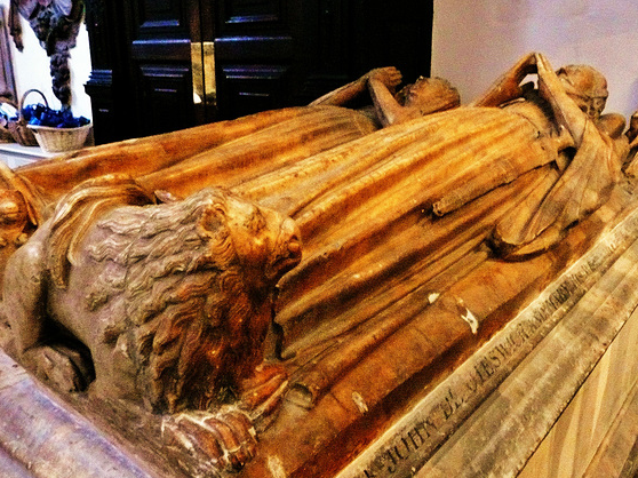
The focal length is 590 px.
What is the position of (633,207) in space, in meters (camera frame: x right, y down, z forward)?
(1.02, -0.10, 1.94)

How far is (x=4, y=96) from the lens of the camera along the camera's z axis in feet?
15.8

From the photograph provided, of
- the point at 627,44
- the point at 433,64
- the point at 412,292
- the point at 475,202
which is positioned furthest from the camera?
the point at 433,64

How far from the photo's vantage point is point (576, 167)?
1.66 metres

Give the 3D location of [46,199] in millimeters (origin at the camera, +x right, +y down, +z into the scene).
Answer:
(-531, -77, 1141)

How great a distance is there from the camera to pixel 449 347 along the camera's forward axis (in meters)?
1.12

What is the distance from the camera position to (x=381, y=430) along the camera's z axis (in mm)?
970

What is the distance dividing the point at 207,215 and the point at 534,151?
1244mm

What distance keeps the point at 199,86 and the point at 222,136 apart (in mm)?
1527

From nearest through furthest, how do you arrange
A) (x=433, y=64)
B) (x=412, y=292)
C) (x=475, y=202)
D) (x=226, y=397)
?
1. (x=226, y=397)
2. (x=412, y=292)
3. (x=475, y=202)
4. (x=433, y=64)

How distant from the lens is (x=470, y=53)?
8.49 ft

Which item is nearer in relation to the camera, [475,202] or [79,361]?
[79,361]

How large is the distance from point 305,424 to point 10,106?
4586 mm

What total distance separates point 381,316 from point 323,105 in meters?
1.03

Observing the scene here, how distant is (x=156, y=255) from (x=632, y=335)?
1778mm

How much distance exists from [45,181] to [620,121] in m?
1.86

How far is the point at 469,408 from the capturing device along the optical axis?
108 cm

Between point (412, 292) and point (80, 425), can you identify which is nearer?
point (80, 425)

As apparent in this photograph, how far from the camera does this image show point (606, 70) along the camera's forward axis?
2.34 m

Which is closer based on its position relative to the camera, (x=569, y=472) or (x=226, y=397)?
(x=226, y=397)

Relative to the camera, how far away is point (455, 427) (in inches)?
41.0

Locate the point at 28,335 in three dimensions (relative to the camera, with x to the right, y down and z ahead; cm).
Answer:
(-47, 16, 95)

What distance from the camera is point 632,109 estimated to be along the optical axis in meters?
2.33
